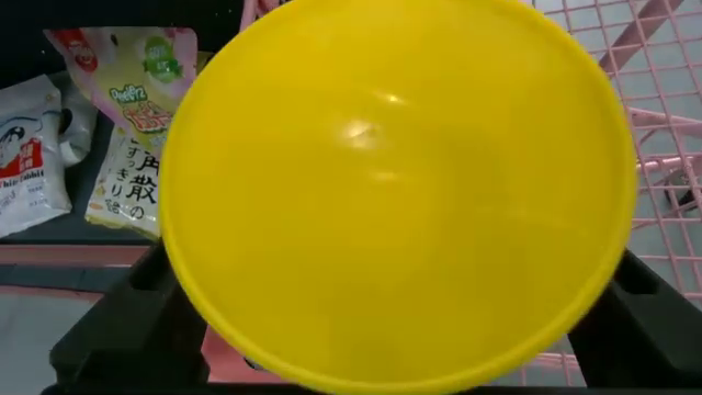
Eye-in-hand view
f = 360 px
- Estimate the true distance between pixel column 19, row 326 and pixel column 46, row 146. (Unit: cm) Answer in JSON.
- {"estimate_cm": 94.6}
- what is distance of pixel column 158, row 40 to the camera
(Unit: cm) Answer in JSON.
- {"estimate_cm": 26.4}
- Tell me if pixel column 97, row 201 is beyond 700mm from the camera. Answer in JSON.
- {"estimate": false}
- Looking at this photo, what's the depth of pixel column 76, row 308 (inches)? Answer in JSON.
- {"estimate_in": 41.3}
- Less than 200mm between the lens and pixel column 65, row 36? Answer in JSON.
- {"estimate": false}
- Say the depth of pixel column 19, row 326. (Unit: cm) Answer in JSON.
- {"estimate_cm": 110.0}
